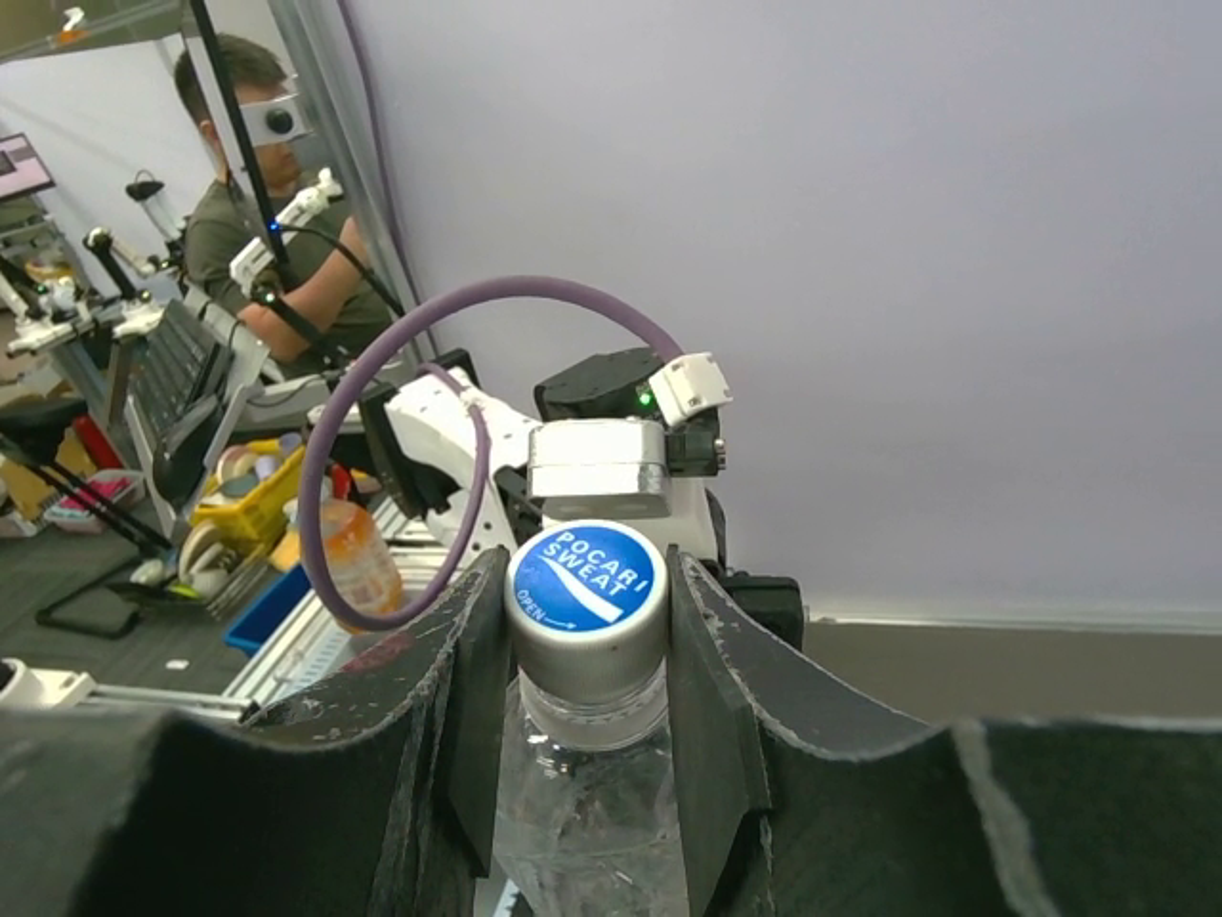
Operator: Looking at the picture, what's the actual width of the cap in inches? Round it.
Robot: approximately 1 inch
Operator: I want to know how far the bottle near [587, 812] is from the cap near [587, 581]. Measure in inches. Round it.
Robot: approximately 2 inches
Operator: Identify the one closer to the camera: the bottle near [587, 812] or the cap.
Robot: the cap
